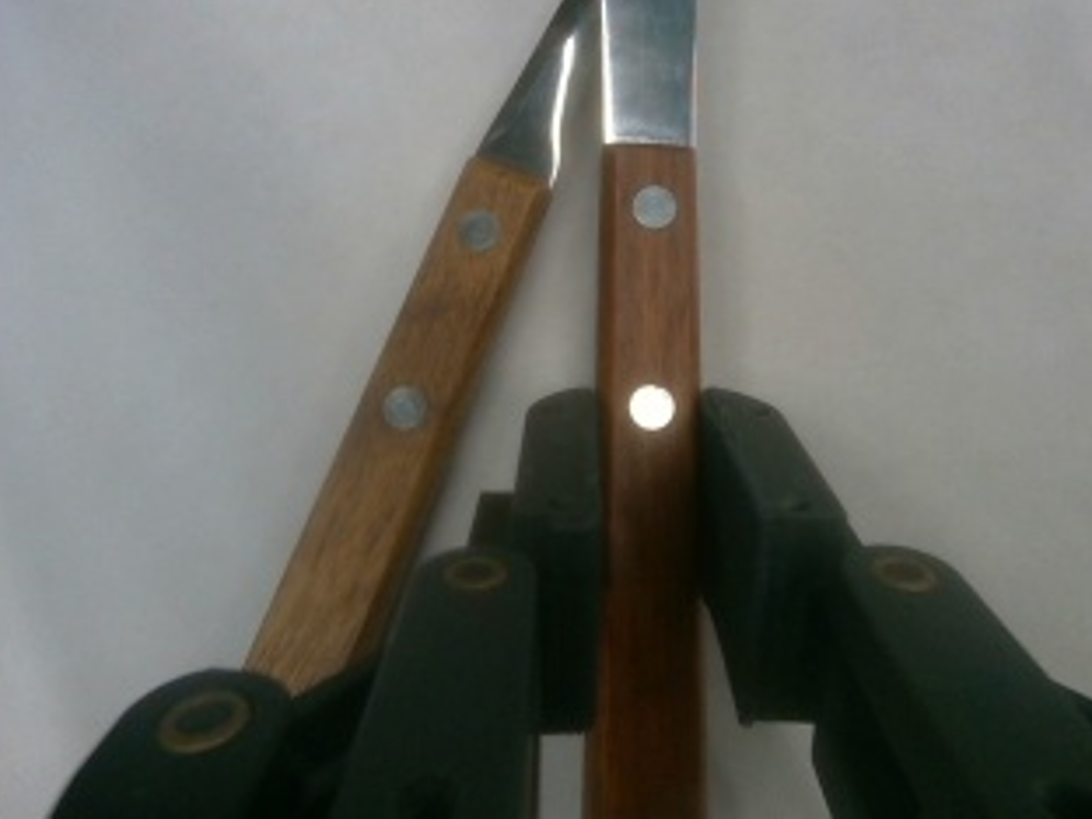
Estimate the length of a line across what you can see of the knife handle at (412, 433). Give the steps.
Actual size: about 1.2 cm
Edges: (358, 410), (451, 451)
Size in the image = sqrt((451 - 358)^2 + (451 - 410)^2) = 102 px
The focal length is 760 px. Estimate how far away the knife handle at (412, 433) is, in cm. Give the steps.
Distance = focal length * actual size / size in the image = 760 * 1.2 / 102 = 8.9 cm
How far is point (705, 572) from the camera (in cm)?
8.5
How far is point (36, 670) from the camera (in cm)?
11.6
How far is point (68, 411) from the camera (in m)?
0.12
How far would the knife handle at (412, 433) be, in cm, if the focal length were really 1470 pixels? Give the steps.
Distance = focal length * actual size / size in the image = 1470 * 1.2 / 102 = 17.3 cm
